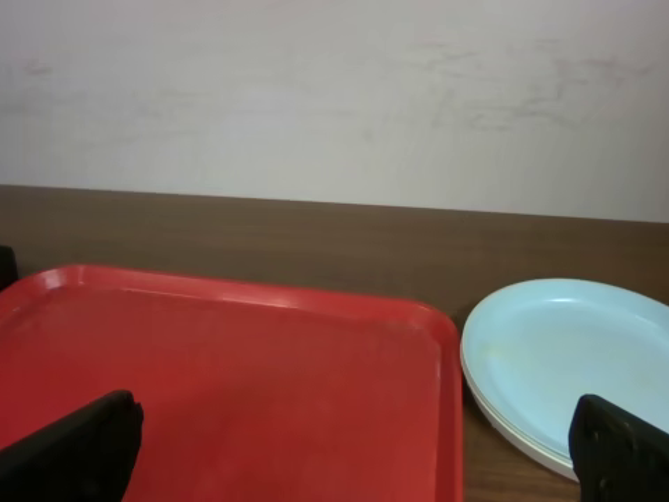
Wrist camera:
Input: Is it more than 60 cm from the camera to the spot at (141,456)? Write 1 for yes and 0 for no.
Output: 0
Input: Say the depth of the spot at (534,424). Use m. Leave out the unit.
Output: 0.290
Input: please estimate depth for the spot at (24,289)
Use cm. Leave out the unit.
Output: 42.7
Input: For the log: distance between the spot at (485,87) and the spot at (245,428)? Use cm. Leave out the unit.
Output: 46.1
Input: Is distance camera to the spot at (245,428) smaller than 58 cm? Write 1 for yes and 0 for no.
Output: 1
